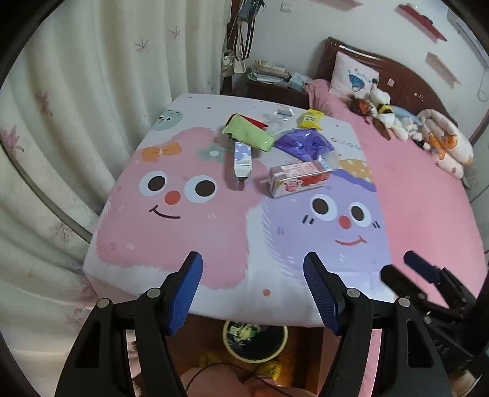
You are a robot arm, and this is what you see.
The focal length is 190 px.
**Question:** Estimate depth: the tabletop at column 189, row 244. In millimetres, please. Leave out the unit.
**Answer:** 333

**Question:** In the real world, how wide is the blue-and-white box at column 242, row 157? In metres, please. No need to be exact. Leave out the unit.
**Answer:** 0.04

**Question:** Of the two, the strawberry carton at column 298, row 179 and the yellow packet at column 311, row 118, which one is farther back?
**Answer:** yellow packet

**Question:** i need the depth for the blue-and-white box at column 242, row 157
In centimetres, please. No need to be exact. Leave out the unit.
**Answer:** 40

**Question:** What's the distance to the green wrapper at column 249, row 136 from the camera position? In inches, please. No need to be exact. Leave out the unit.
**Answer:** 17

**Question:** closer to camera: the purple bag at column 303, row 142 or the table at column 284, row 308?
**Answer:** table

